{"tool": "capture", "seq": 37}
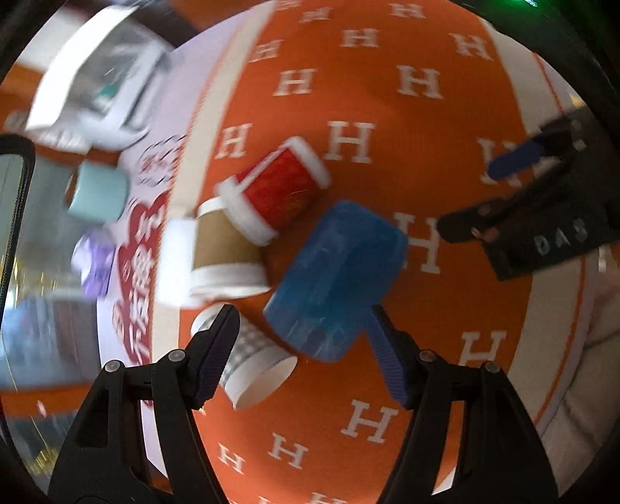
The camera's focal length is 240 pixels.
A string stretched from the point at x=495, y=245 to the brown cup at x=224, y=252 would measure 7.3 inches.
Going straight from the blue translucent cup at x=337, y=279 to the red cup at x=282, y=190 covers 3.1 inches.
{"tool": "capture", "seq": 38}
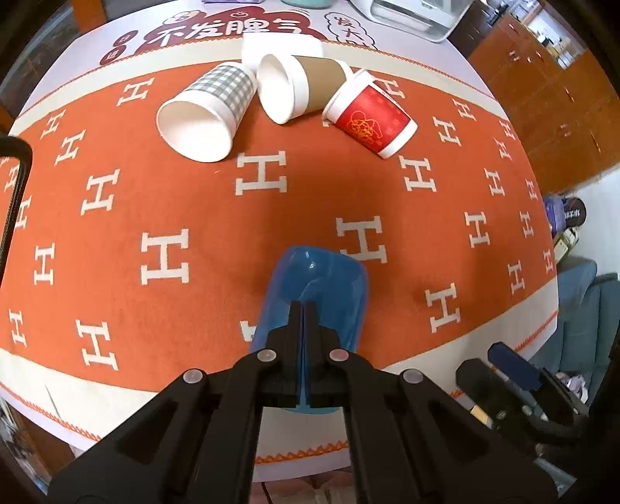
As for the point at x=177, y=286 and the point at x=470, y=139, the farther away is the point at x=470, y=139.
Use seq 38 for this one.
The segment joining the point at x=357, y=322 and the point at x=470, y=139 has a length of 14.2 inches.
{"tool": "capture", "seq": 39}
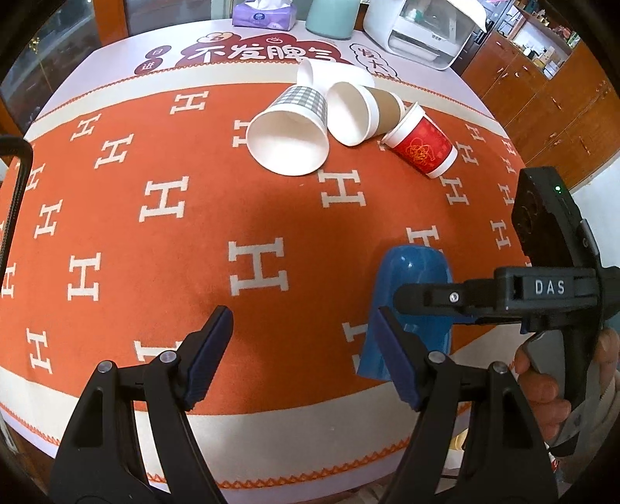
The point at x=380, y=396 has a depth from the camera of 6.9 inches.
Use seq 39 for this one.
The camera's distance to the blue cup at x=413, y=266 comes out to 6.7 inches.
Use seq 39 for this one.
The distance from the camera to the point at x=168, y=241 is 7.3 inches.
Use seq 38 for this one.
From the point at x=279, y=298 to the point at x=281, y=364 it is 2.8 inches.
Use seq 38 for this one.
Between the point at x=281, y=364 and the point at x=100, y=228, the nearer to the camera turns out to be the point at x=281, y=364.
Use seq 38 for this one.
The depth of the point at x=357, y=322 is 6.1 inches.
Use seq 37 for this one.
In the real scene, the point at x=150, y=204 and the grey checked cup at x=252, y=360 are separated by 13.1 inches, point to point.
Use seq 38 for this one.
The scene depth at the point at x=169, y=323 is 6.7 inches.
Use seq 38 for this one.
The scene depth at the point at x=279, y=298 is 5.8 inches.
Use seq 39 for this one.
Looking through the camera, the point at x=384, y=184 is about 10.0 inches away.
